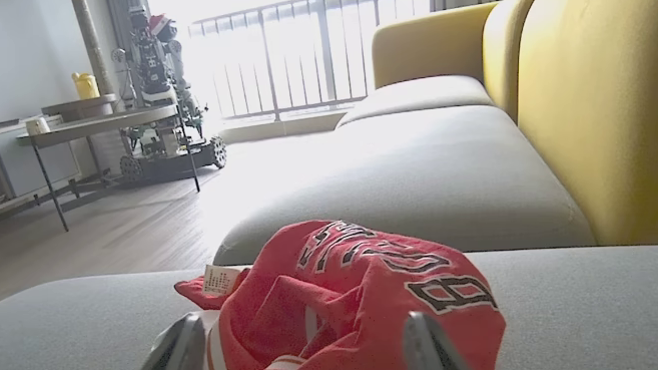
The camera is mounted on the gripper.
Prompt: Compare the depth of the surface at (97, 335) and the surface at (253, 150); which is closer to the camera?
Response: surface at (97, 335)

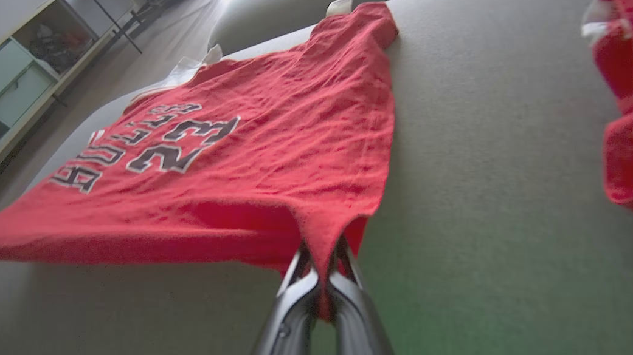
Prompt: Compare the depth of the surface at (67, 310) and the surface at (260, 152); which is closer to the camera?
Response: surface at (260, 152)

